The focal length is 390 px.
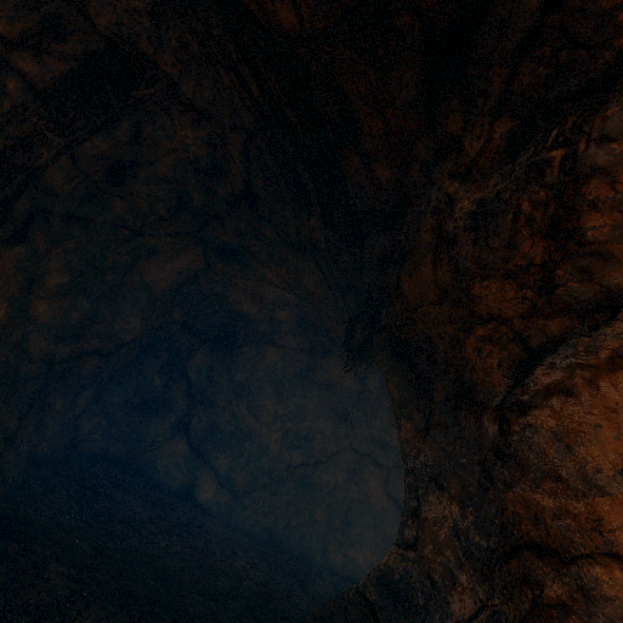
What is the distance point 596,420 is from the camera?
5.93ft

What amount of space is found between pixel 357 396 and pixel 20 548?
7309 mm

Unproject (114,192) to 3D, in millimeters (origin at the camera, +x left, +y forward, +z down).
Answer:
(2586, 5257, -1577)

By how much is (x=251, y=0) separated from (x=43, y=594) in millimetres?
5015

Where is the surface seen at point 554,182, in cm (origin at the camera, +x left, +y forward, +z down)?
(-134, 208, -71)

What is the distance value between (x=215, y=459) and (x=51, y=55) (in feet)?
26.8

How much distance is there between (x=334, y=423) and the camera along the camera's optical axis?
9.73 metres

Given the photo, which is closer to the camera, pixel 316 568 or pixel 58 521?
pixel 58 521

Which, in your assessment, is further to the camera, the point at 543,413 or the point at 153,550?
the point at 153,550

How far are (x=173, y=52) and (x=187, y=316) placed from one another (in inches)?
202

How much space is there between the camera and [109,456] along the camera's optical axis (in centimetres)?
903

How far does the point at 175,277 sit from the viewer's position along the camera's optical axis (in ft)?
24.5

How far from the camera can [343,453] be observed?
30.9 ft

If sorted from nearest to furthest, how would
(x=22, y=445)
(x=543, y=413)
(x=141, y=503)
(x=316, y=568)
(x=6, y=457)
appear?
(x=543, y=413) < (x=6, y=457) < (x=22, y=445) < (x=141, y=503) < (x=316, y=568)

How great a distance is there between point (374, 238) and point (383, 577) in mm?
3980

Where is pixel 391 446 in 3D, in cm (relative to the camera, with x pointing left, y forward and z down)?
(-205, 978, 341)

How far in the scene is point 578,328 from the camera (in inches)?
86.4

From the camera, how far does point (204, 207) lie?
5961mm

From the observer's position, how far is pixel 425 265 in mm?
3306

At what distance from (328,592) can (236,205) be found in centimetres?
648

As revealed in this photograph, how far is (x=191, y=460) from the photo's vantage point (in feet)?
30.9

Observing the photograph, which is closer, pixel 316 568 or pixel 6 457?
pixel 6 457

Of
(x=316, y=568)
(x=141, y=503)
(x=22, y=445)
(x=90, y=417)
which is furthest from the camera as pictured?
(x=90, y=417)
